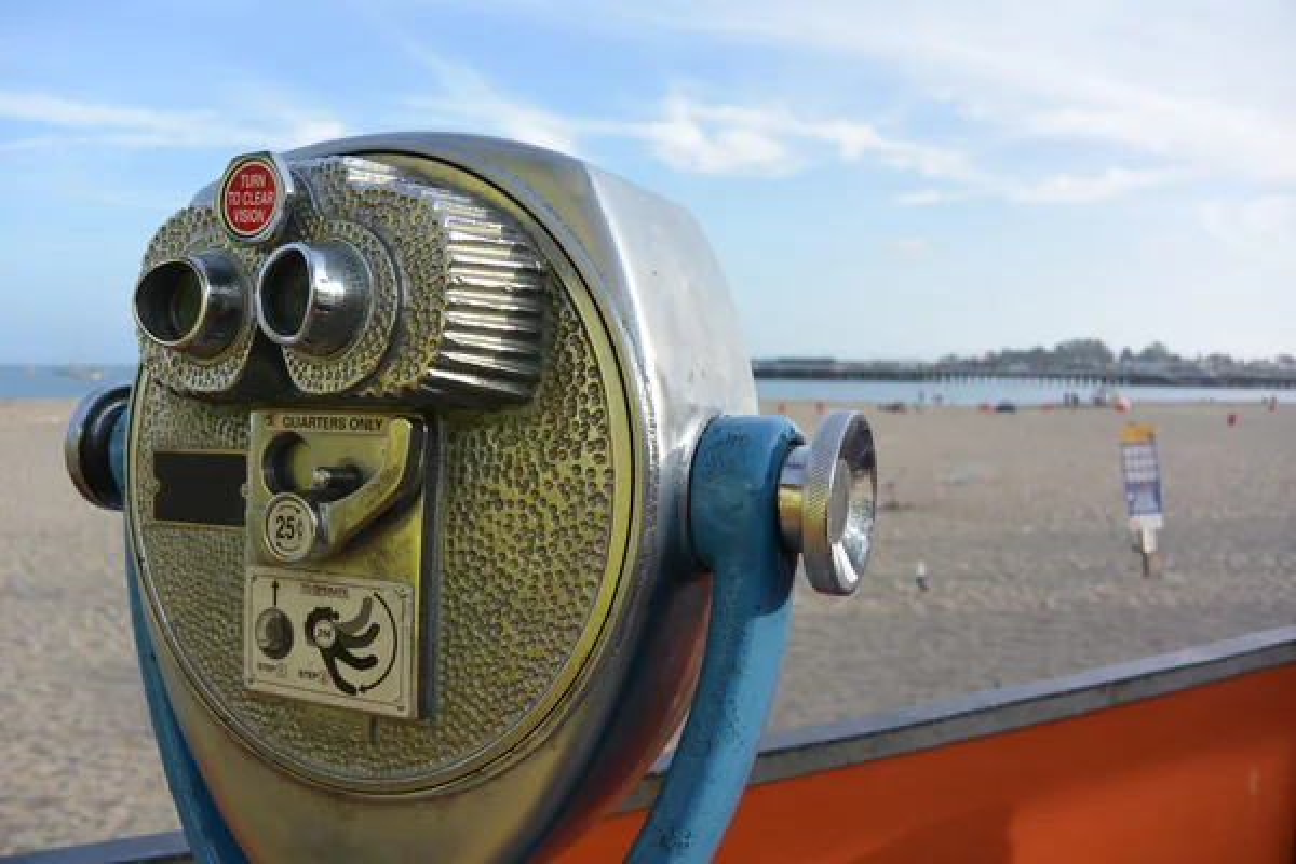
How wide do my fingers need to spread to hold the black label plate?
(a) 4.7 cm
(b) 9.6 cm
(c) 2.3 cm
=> a
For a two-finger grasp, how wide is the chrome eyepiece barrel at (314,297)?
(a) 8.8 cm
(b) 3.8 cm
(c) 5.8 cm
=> c
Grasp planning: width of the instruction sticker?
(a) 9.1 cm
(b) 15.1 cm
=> a
